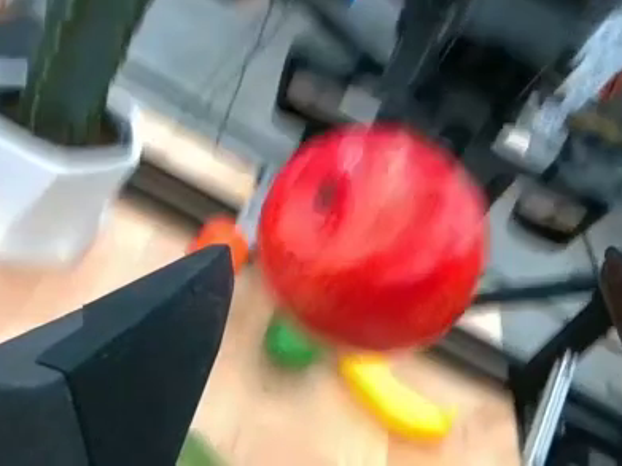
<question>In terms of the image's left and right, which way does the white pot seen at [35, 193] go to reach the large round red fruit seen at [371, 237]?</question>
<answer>right</answer>
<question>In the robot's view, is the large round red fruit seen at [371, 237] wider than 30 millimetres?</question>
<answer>yes</answer>
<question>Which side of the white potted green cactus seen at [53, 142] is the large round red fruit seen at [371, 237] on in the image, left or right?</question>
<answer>right</answer>
